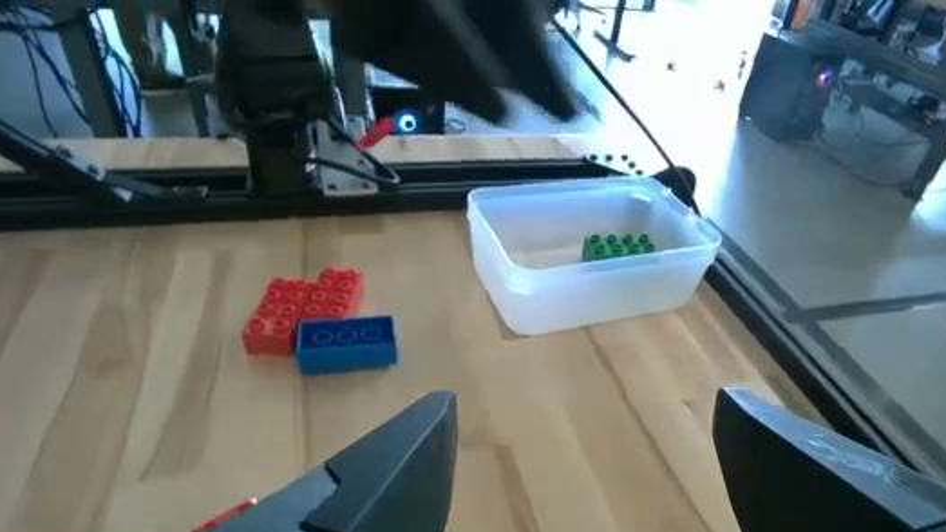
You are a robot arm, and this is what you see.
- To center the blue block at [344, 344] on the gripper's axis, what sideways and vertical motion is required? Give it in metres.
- 0.144m left, 0.097m down.
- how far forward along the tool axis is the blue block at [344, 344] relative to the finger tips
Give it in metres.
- 0.266m.
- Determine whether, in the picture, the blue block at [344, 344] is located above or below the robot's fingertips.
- Above.
